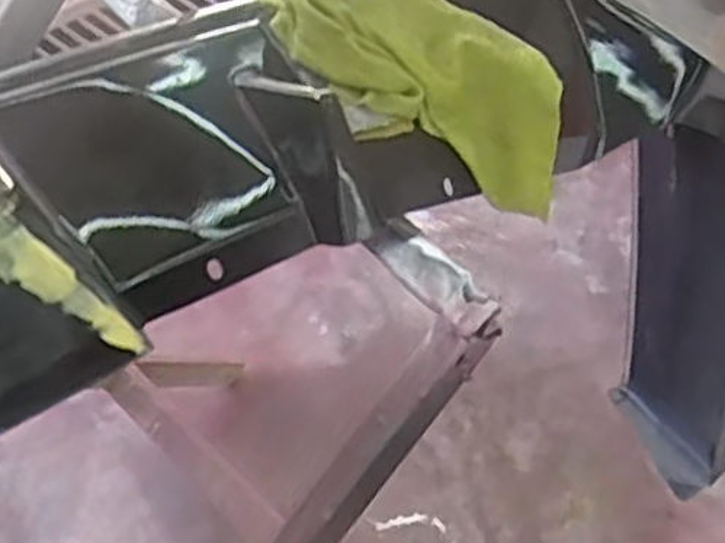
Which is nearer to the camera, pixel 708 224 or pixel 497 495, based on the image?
pixel 708 224

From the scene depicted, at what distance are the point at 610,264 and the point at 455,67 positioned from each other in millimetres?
1357

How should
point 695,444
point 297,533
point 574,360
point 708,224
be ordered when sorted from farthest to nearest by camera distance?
point 574,360, point 695,444, point 708,224, point 297,533

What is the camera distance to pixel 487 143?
0.680m

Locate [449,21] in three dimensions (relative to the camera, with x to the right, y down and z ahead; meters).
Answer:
(0.067, -0.189, 0.700)

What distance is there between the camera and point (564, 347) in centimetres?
180.3

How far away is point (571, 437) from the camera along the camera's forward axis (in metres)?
1.652

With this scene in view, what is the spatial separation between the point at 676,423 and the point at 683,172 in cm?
41.9

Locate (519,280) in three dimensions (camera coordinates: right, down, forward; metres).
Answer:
(0.330, 0.020, 1.919)

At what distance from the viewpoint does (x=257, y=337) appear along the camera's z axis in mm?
1754

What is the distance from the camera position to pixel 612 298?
6.178ft

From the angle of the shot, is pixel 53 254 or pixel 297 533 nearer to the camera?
pixel 53 254

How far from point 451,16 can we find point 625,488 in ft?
3.642

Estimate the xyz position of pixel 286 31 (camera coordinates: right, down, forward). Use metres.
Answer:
(-0.052, -0.168, 0.652)

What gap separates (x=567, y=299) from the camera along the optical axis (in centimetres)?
189.3

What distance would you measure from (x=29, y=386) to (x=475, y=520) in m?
1.195

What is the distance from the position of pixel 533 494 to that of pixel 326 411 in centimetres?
41.2

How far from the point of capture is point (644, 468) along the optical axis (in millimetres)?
1581

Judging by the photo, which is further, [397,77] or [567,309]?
[567,309]

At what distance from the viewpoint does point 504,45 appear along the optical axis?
26.62 inches

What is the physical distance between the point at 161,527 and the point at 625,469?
79.1 centimetres

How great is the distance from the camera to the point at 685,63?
2.791ft

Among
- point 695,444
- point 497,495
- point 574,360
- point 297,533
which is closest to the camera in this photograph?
point 297,533
